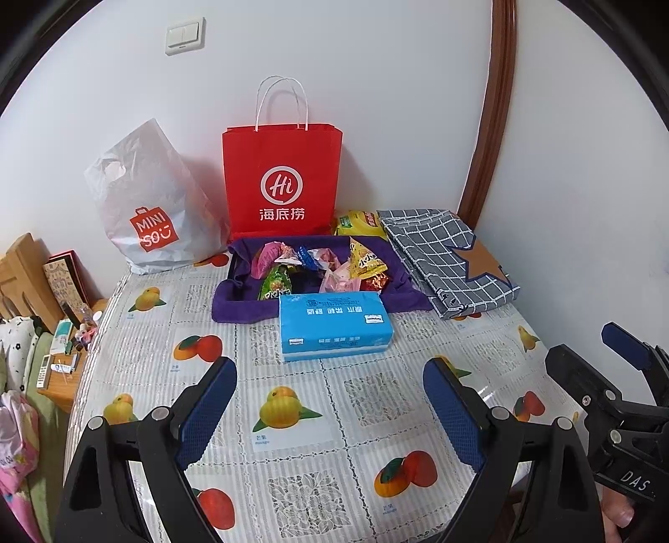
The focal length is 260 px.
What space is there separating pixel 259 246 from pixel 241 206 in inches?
3.92

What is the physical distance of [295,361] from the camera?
36.2cm

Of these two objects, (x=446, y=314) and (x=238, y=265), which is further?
(x=238, y=265)

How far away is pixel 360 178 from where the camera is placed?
0.622m

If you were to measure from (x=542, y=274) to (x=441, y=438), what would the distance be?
20.40 inches

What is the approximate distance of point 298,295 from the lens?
1.244 ft

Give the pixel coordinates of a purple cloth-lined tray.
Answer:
(234, 305)

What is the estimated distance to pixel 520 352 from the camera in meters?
0.389

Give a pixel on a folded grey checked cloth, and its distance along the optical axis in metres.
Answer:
(448,255), 0.580 metres

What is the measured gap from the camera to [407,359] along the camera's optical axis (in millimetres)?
380

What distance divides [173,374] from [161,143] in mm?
393

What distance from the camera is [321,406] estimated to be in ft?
1.020

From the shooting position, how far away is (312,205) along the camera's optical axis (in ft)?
1.717

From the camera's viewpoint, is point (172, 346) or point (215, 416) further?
point (172, 346)

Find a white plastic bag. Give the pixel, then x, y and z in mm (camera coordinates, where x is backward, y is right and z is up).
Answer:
[146, 205], at (-374, -343, 160)

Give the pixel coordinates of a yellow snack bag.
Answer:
(360, 222)

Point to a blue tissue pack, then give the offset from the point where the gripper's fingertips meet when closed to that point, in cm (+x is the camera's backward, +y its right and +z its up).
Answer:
(335, 326), offset (-21.3, 0.7, -1.4)

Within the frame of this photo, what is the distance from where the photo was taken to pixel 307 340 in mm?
331

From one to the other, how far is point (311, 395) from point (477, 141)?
0.799 meters

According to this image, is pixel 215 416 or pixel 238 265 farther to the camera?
pixel 238 265

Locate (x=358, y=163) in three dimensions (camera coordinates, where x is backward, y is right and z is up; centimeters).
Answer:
(-59.0, 7.3, 32.1)

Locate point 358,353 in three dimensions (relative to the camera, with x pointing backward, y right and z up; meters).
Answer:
(-0.375, 0.042, -0.095)

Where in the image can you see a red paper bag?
(282,184)
